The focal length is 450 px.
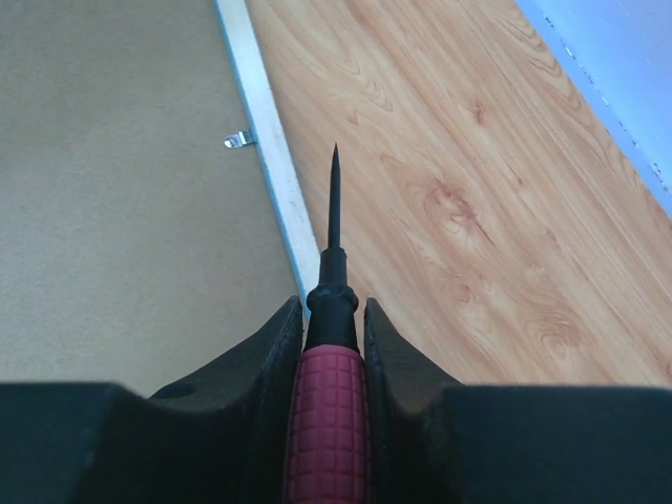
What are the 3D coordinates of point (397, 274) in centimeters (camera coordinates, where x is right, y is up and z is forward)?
(3.9, -1.4, 28.3)

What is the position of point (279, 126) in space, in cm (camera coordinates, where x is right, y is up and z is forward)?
(-3.2, 7.3, 26.3)

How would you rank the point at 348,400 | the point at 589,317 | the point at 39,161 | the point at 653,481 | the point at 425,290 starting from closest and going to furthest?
the point at 653,481
the point at 348,400
the point at 39,161
the point at 425,290
the point at 589,317

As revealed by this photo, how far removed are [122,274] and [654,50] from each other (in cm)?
37.2

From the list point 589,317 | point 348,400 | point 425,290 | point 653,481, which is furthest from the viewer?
point 589,317

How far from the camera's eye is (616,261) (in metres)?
0.33

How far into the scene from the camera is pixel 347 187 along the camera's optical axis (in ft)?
0.92

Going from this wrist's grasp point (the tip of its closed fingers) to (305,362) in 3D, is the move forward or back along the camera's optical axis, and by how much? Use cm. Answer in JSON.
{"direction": "back", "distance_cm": 3.0}

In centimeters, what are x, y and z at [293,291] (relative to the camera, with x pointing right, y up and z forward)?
(-2.4, -2.2, 26.0)

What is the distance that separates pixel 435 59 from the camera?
0.31 m

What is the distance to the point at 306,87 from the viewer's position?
0.28 metres

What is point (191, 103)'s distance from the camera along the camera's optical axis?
10.05 inches

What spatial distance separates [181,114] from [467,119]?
18.7 centimetres

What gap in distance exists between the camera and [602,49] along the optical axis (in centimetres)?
33.2

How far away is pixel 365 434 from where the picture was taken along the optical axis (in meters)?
0.10

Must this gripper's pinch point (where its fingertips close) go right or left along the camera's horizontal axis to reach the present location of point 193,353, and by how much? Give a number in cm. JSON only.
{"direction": "left", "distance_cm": 7.4}

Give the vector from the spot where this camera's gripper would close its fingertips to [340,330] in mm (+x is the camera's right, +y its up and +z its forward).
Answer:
(2, -4, -21)

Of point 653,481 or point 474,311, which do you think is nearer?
point 653,481

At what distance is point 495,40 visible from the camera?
1.061 feet

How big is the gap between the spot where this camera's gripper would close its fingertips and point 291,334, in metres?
0.03

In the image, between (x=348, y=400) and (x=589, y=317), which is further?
(x=589, y=317)

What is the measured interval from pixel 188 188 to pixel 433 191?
0.15 meters

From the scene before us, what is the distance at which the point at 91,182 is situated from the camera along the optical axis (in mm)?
234

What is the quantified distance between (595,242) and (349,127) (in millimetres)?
202

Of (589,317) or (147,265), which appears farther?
(589,317)

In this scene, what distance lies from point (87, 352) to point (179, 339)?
0.139 ft

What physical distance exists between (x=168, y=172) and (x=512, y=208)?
0.735 ft
